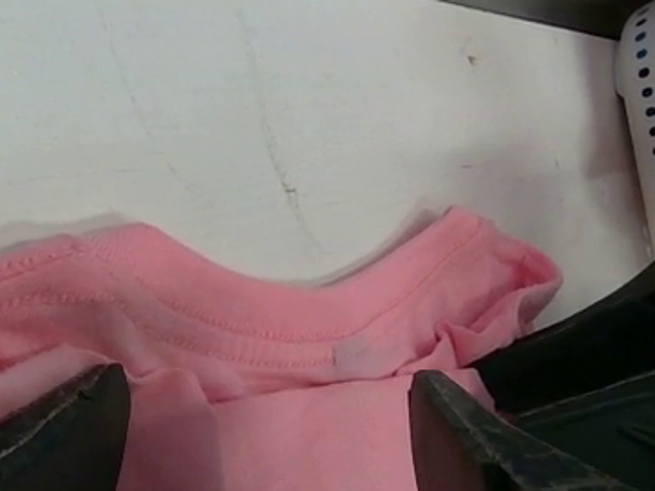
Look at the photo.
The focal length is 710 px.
Input: Someone sharing the camera's viewpoint is told to glance toward the white basket at (652, 53). With 12 o'clock straight ahead, should they glance nearer 9 o'clock or 3 o'clock?
Output: 3 o'clock
Input: When the white basket at (652, 53) is dragged toward the photo's centre, which side of it leads, right or left?
Output: left
